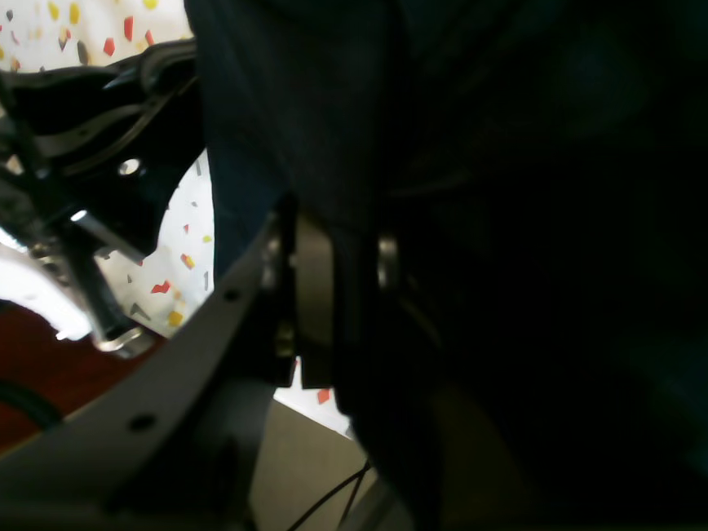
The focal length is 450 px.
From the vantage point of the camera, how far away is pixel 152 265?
31.6cm

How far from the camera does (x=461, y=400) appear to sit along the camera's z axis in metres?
0.063

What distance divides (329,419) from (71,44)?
29.0 cm

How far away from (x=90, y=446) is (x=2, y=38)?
421 millimetres

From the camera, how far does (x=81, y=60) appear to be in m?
0.285

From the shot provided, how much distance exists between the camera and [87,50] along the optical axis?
0.279m

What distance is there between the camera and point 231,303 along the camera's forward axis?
8.2cm

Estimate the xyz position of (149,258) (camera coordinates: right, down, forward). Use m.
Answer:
(-0.147, -0.005, 0.316)

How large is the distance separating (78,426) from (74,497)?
0.013 meters

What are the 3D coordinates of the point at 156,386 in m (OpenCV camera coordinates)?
(-0.028, 0.017, 0.062)

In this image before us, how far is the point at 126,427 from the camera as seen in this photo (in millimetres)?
55

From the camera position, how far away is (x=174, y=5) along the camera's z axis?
22.6 centimetres

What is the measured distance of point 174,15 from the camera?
228mm

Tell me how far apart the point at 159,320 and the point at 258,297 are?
282mm

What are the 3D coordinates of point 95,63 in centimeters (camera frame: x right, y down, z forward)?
(-16.4, -12.9, 27.9)

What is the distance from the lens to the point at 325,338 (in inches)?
3.79

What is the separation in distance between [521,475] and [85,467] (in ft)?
0.161
